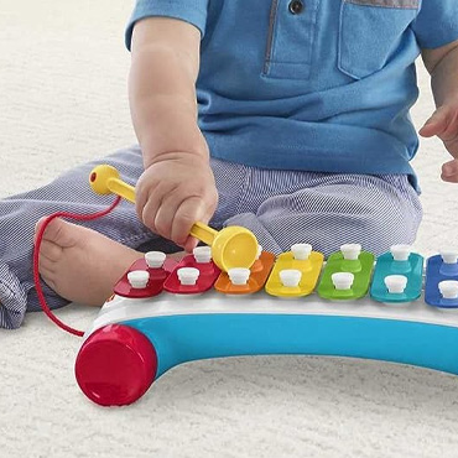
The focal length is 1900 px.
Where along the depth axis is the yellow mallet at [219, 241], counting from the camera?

161.0 centimeters.

